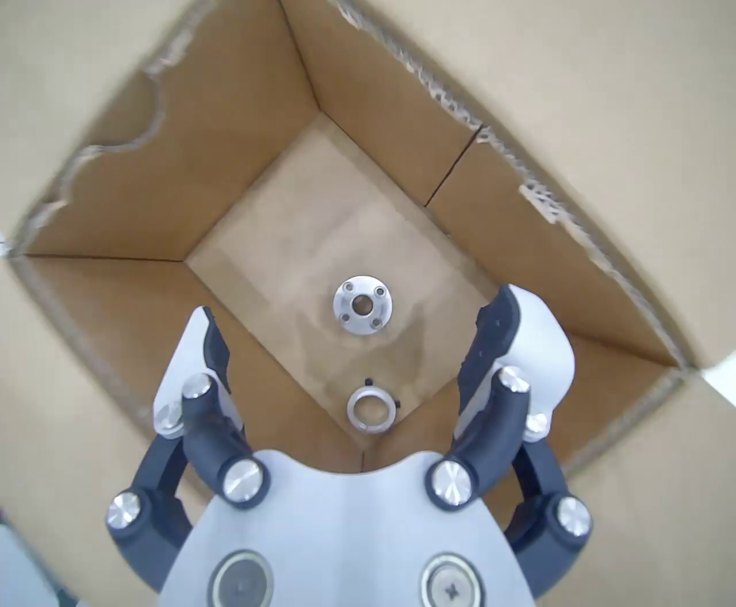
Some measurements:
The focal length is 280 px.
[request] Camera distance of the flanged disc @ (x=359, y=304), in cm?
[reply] 27.0 centimetres
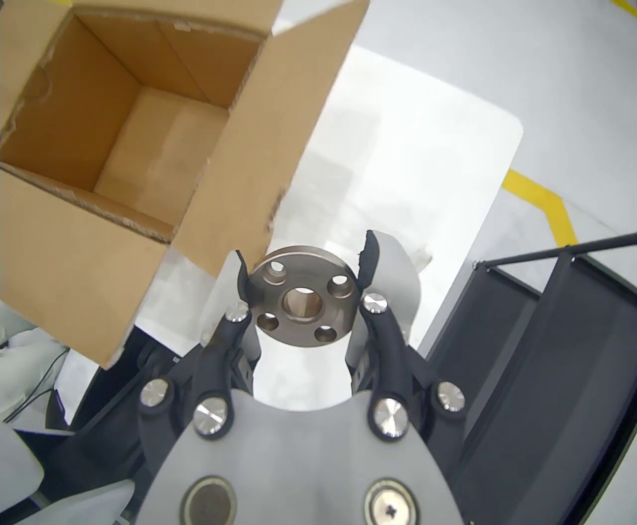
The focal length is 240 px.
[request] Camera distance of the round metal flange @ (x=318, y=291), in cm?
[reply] 10.8 centimetres
